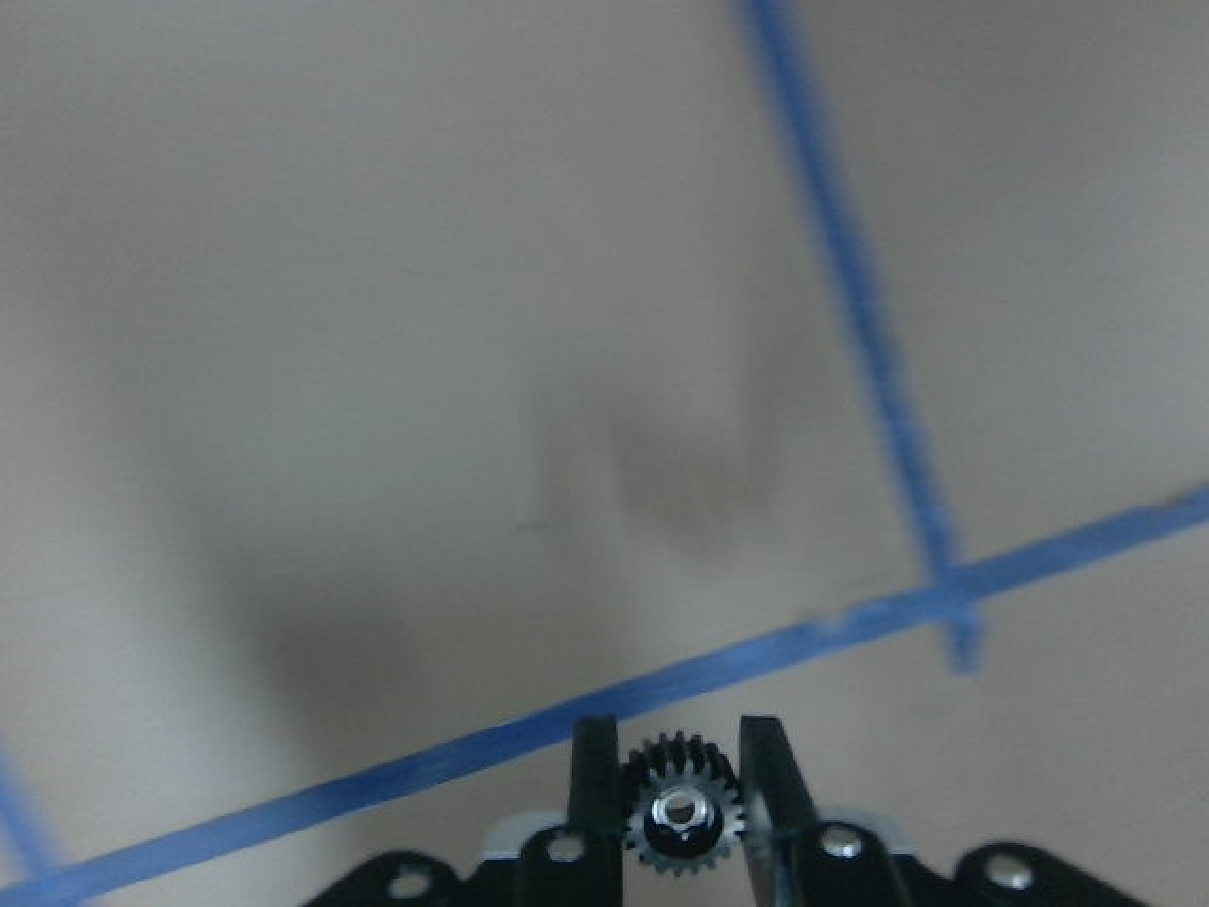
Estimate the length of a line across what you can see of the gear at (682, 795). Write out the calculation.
Real span: about 2.2 cm
Edges: (678, 734), (687, 869)
Span in pixels = sqrt((687 - 678)^2 + (869 - 734)^2) = 135 px
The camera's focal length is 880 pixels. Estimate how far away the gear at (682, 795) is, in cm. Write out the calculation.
Depth = focal length * real span / span in pixels = 880 * 2.2 / 135 = 14.3 cm
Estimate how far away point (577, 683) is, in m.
0.22
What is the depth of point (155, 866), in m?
0.22
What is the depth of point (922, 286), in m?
0.21
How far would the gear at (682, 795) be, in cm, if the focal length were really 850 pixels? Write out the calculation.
Depth = focal length * real span / span in pixels = 850 * 2.2 / 135 = 13.9 cm
